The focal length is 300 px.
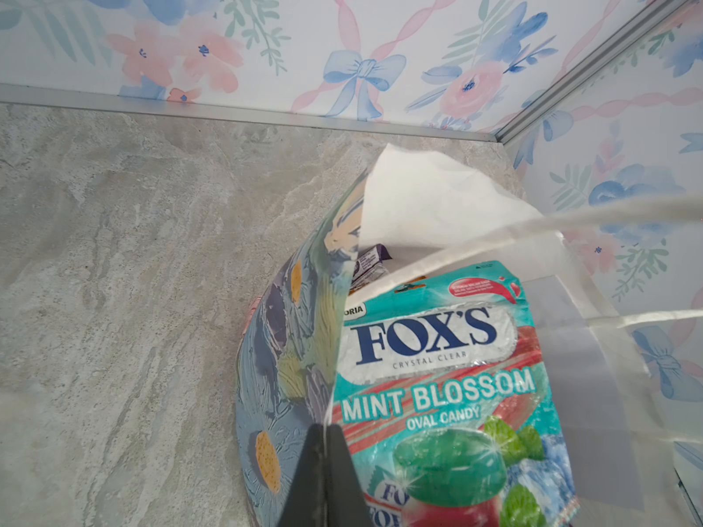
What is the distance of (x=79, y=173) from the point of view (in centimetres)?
28.9

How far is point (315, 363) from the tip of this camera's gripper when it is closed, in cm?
2.9

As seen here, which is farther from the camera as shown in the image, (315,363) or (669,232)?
(669,232)

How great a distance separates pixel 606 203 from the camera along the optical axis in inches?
27.29

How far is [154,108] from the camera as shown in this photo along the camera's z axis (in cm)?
36.2

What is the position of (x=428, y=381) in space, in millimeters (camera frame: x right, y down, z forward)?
(39, 57, 155)

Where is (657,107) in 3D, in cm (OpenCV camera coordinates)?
(57.9, -27.7, 61.8)

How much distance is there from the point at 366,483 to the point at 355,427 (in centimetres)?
2.4

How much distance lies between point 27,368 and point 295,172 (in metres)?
0.35

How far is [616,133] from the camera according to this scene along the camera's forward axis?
66.7 cm

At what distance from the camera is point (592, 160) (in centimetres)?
70.2

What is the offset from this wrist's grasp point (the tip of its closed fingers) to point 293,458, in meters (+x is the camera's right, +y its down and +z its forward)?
(-0.023, 0.043, 0.059)

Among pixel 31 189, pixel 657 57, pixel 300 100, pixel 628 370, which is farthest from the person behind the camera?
pixel 657 57

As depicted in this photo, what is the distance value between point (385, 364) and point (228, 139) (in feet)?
1.19

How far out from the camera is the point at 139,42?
0.32m

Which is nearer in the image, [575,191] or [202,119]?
[202,119]

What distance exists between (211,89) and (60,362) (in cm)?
35.0

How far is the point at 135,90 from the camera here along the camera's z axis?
35.6 centimetres

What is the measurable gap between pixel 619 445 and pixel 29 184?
50.6cm

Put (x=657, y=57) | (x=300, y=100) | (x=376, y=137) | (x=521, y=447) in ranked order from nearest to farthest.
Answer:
(x=521, y=447) → (x=300, y=100) → (x=376, y=137) → (x=657, y=57)

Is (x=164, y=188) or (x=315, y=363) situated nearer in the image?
(x=315, y=363)

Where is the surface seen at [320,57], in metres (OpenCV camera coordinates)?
(-0.047, -0.275, 0.424)

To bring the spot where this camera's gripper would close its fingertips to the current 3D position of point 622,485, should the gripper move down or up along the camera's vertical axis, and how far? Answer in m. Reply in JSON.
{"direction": "down", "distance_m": 0.063}

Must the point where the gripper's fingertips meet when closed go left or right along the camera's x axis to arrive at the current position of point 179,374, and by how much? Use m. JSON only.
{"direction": "left", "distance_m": 0.161}

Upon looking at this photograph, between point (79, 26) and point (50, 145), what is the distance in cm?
11.6

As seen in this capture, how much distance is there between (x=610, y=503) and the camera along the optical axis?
174 mm

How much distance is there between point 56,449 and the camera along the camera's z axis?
0.22m
